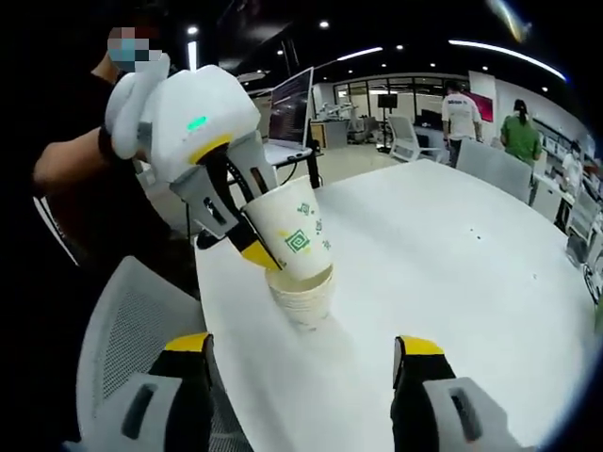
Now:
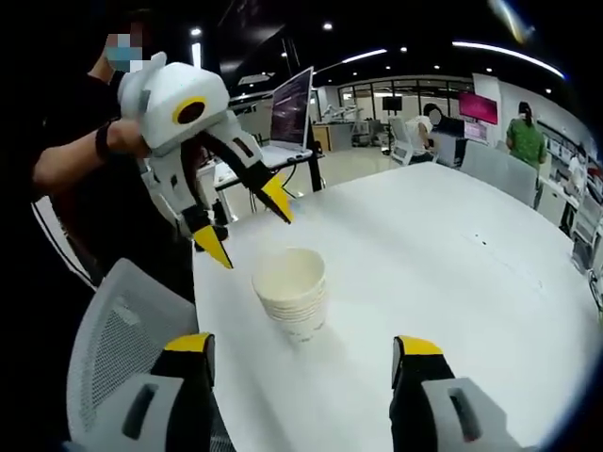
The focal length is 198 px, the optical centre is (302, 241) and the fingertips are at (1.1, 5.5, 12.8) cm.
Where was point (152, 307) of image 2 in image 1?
[158, 303]
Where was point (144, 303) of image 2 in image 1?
[151, 299]
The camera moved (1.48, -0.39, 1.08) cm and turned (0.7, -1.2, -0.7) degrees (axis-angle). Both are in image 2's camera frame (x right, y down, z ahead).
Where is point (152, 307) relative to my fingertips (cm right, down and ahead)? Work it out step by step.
In image 1: (158, 303)
Lens distortion: too large to triangulate
Estimated depth ~ 23.0 cm
Right of the camera ~ -23.3 cm
Down from the camera ~ 10.3 cm
Offset = (right, down, depth) - fingertips = (-23.3, 10.3, 23.0) - (1.1, 5.5, 12.8) = (-24.4, 4.8, 10.2) cm
Between the fingers? no
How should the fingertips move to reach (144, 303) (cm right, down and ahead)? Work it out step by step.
In image 1: (151, 299)
Lens distortion: too large to triangulate
Estimated depth ~ 21.9 cm
Right of the camera ~ -23.9 cm
Down from the camera ~ 9.5 cm
Offset = (right, down, depth) - fingertips = (-23.9, 9.5, 21.9) - (1.1, 5.5, 12.8) = (-25.0, 4.0, 9.1) cm
Between the fingers? no
